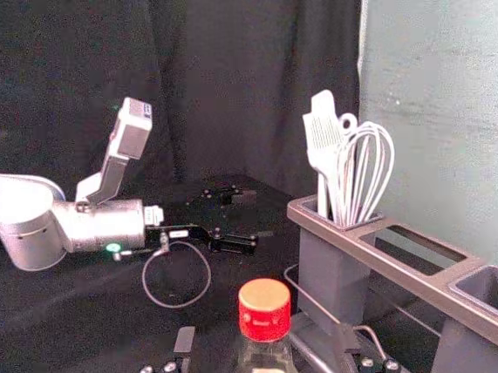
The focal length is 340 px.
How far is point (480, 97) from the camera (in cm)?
66.4
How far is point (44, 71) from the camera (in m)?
0.660
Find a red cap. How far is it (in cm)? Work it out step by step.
Position in the image: (264, 298)
Edges: (264, 279), (264, 342)
Apparent span = 342 - 279 = 63 px
Physical span: about 3.4 cm
Distance = focal length * physical span / apparent span = 340 * 3.4 / 63 = 18.3 cm
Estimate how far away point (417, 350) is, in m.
0.368
